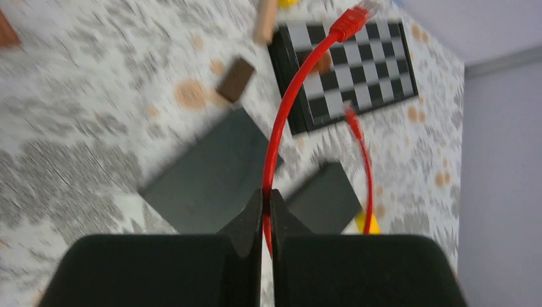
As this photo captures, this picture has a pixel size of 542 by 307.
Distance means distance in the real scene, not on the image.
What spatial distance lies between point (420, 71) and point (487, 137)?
11.82 inches

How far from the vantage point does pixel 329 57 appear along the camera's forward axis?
0.420 meters

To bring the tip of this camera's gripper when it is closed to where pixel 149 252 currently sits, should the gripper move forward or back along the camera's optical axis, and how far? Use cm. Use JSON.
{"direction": "back", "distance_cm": 11.6}

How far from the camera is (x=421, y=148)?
622mm

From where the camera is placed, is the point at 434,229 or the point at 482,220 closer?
the point at 434,229

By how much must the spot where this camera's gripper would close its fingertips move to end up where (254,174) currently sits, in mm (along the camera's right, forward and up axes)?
(-20, 203, -4)

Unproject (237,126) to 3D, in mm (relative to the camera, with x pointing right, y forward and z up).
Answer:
(-43, 343, 37)

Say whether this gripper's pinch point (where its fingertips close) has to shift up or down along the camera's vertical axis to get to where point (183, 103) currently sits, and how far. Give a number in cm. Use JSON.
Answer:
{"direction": "up", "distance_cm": 8.2}

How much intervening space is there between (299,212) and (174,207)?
17.1 cm

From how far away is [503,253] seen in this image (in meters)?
0.668

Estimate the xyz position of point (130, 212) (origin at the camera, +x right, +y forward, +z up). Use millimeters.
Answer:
(-152, 294, -60)

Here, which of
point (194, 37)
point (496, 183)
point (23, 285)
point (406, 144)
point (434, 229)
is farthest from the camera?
point (496, 183)

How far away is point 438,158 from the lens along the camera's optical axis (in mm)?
662

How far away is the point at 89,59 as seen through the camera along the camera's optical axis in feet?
0.924

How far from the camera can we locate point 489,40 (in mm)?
684

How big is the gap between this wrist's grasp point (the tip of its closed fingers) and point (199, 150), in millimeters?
185

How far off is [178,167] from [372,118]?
0.387 m

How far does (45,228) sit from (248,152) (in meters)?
0.217

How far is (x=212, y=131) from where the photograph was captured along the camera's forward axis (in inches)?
12.78

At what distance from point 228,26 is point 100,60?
0.168 metres

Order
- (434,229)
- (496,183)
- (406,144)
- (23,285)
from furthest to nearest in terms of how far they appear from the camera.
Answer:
(496,183) → (434,229) → (406,144) → (23,285)

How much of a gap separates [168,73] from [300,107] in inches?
6.99

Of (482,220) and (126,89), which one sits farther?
(482,220)

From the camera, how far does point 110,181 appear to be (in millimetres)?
285

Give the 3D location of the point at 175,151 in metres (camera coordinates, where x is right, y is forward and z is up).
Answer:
(-0.114, 0.324, 0.005)

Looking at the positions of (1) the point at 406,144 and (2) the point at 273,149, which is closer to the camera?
(2) the point at 273,149

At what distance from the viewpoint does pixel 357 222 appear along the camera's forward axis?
19.14 inches
